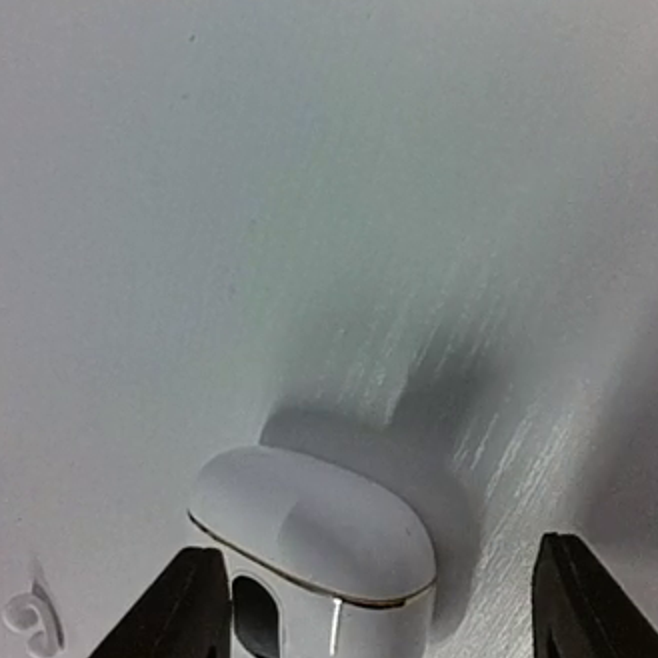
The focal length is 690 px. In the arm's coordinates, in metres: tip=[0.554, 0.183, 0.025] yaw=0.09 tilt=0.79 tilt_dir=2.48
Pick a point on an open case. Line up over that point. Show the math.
Open case: pixel (323, 563)
Spot straight below the gripper: (418, 555)
Gap right in the image: about -0.013 m
Gap up in the image: about -0.002 m
Image right, in the arm's axes = (cos(yaw), sin(yaw)) = (cos(0.09), sin(0.09)) = (0.996, 0.090)
Image up, in the arm's axes = (-sin(yaw), cos(yaw)) = (-0.090, 0.996)
Move = gap right * image right + gap up * image up = -0.013 * (0.996, 0.090) + (-0.002) * (-0.090, 0.996) = (-0.013, -0.003) m
New position = tip + move = (0.554, 0.183) + (-0.013, -0.003) = (0.541, 0.180) m
Length of the move = sqrt((-0.013)^2 + (-0.003)^2) = 0.013 m
Lined up already (within 0.02 m)? 0.013 < 0.02, so yes
